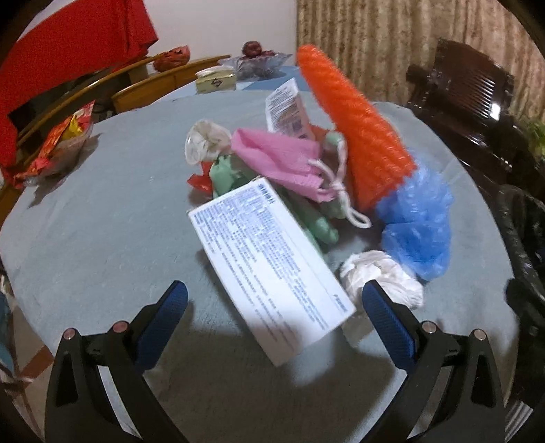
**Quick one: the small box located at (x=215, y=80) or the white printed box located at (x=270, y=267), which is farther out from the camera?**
the small box

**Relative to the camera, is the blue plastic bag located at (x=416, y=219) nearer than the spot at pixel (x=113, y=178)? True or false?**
true

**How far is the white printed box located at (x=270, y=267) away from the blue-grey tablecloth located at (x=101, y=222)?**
~23.4 cm

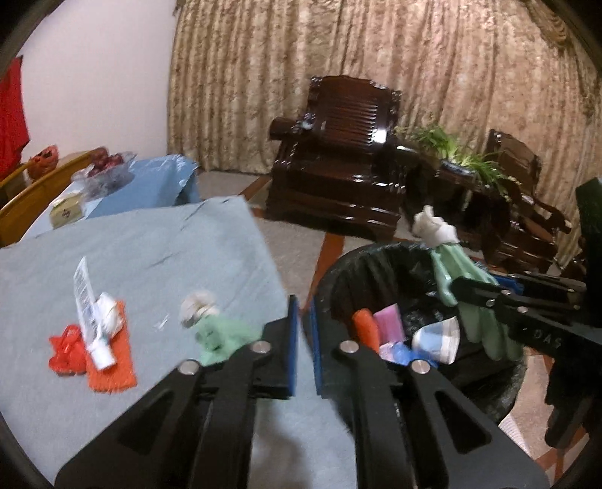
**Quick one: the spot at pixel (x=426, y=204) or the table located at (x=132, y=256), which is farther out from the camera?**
the spot at pixel (x=426, y=204)

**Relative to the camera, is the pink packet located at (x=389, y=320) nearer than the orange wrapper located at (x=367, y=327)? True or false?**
false

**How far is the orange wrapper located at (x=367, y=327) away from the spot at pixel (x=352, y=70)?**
~189.7 cm

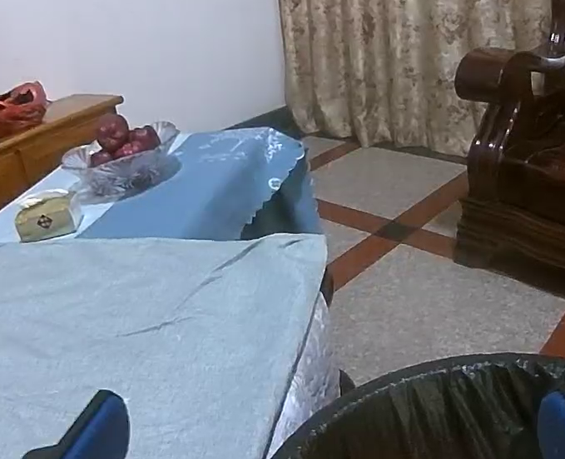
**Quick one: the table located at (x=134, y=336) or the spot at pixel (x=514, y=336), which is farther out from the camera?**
the spot at pixel (x=514, y=336)

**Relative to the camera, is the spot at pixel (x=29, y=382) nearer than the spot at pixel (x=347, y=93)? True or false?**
true

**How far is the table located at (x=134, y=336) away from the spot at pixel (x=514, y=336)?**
~95.0 cm

